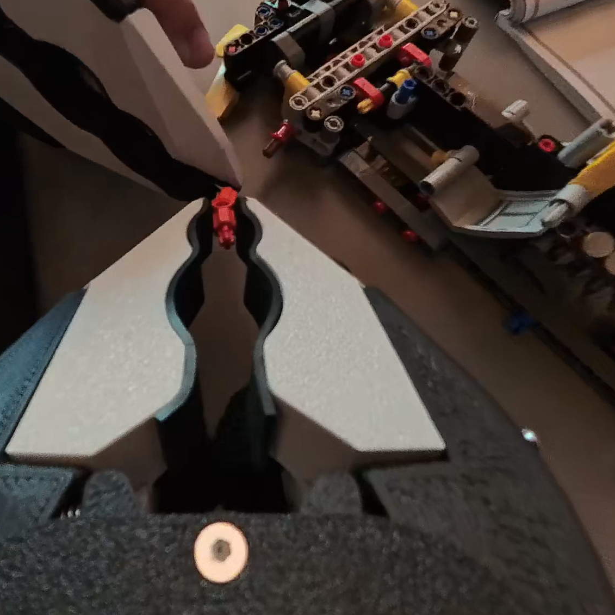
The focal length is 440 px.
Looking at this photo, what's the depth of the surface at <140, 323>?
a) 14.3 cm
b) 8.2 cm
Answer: b
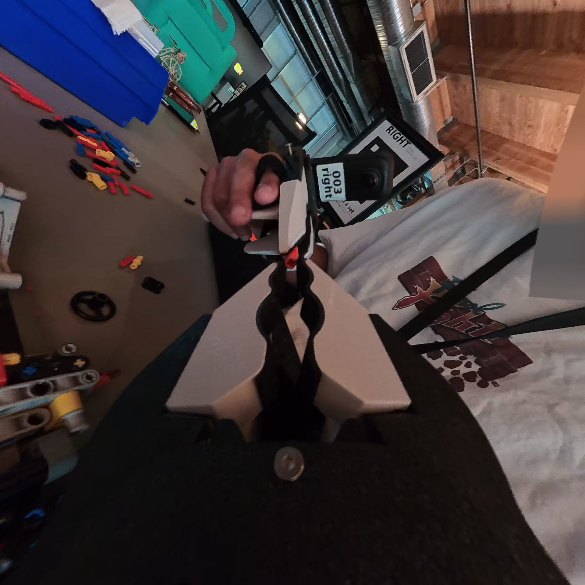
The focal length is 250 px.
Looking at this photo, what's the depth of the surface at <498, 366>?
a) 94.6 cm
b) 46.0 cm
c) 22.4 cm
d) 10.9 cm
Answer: c
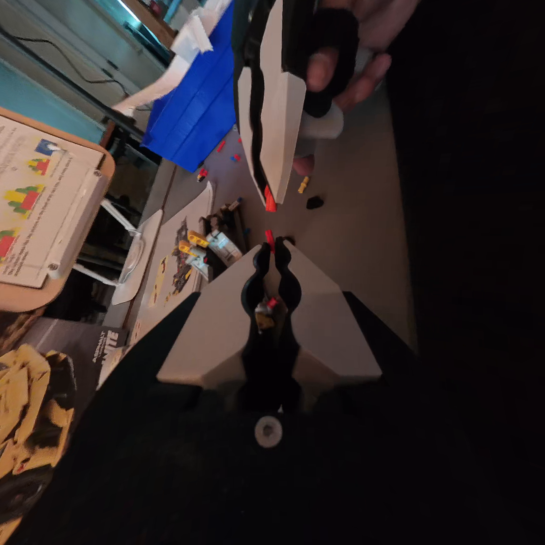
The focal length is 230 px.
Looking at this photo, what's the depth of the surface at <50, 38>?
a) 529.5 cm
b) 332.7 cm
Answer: b
